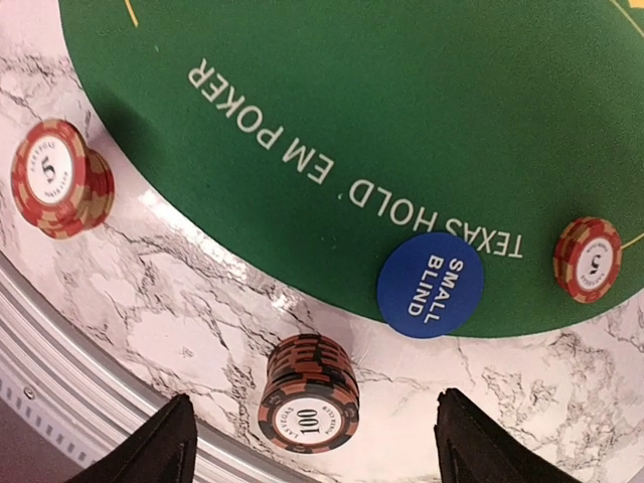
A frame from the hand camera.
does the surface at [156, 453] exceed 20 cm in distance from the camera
no
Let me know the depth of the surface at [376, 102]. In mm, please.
127 mm
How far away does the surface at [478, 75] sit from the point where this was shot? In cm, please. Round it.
12 cm
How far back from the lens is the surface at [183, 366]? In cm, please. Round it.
16 cm
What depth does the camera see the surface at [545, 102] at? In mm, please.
124 mm
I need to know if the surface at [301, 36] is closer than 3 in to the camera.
no
